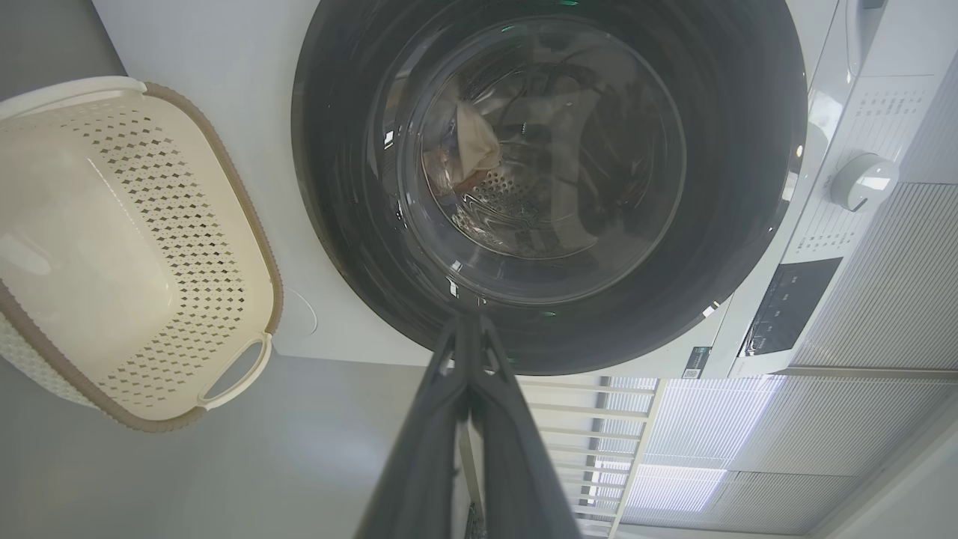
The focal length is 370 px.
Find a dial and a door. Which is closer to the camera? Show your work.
Dial: pixel (861, 183), depth: about 32.6 cm
Door: pixel (359, 247), depth: about 39.4 cm
Depths: 32.6 < 39.4
Closer: dial
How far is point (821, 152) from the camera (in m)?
0.324
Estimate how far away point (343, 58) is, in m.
0.303
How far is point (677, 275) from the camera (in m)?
0.380
